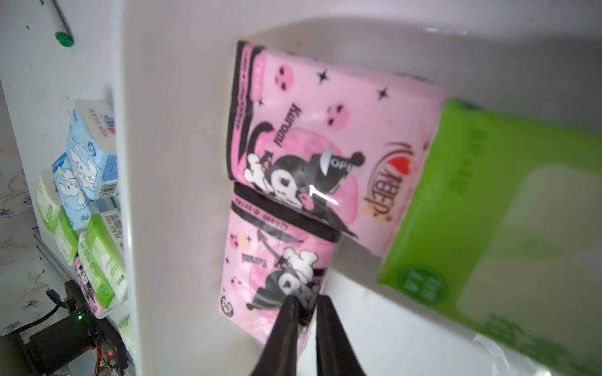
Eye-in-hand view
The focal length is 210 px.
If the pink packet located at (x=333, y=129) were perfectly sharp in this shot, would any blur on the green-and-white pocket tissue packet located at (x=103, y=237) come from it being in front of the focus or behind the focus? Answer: behind the focus
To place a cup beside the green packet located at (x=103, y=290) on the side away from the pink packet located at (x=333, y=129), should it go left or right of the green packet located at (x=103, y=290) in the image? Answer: left
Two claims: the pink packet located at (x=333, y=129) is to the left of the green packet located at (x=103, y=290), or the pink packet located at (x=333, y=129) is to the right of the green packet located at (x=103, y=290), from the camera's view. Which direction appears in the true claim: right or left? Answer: right
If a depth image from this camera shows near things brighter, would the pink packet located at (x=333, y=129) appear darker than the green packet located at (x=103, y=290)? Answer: no
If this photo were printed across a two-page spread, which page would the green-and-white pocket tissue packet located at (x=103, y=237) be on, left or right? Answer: left
